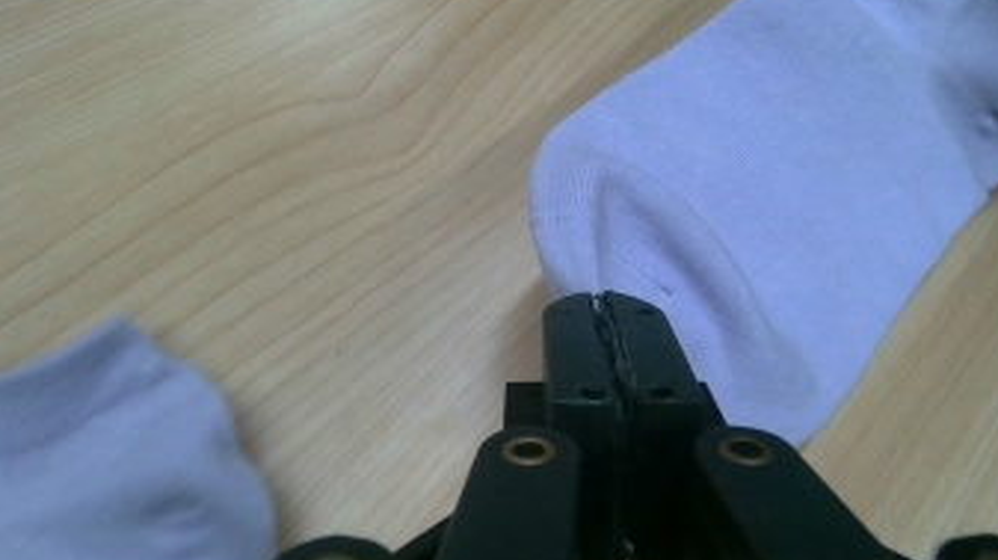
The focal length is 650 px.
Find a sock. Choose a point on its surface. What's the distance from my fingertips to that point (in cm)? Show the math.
Where the fingertips would meet: pixel (585, 354), depth ≈ 11.4 cm
Sock: pixel (762, 185), depth ≈ 13.6 cm
Forward = object depth - fingertip depth = 13.6 - 11.4 = 2.2 cm
Right of the fingertips ≈ 4.0 cm
Down from the fingertips ≈ -3.4 cm
Distance = √(forward² + right² + down²) = √(2.2² + 4.0² + (-3.4)²) = 5.7 cm
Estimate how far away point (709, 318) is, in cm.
11.6
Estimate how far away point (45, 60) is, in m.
0.181
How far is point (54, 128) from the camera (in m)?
0.172
